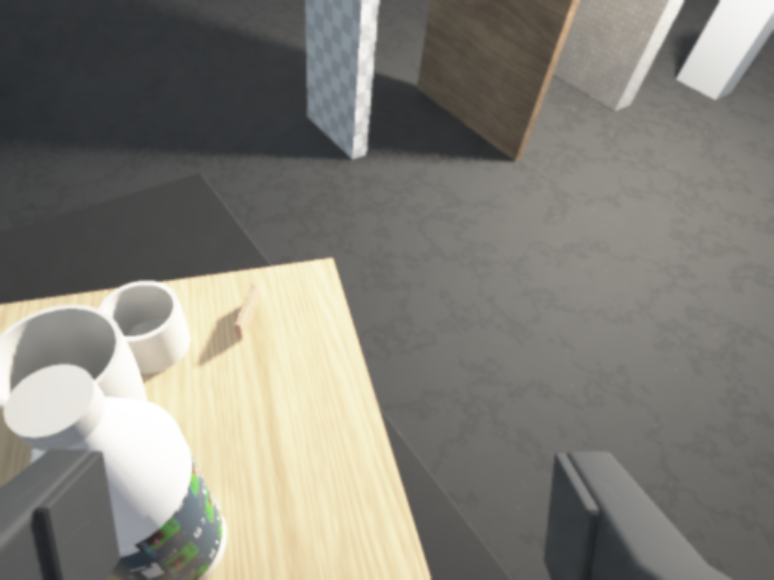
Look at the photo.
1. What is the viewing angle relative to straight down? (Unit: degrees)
~41 deg
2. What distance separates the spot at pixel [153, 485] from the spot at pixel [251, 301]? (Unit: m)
~0.257 m
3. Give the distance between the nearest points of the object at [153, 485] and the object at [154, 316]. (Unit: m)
~0.111 m
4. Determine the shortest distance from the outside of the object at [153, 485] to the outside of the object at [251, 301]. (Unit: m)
~0.142 m
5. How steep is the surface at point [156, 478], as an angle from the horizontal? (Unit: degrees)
~64 deg
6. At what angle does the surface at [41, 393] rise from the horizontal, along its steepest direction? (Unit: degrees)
~0 deg
